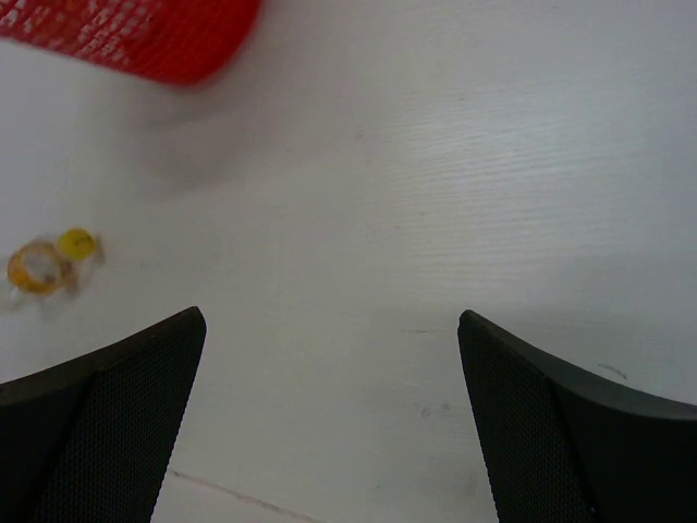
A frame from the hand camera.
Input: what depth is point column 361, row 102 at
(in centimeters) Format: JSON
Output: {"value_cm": 31.1}
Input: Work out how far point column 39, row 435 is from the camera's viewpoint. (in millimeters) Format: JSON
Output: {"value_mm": 71}
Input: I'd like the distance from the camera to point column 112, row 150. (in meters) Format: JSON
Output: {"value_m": 0.445}
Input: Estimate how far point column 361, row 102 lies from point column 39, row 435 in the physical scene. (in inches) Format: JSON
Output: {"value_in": 11.4}
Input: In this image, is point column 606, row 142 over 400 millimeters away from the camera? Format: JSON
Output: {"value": false}
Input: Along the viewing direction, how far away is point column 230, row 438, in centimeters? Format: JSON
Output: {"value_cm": 37.0}
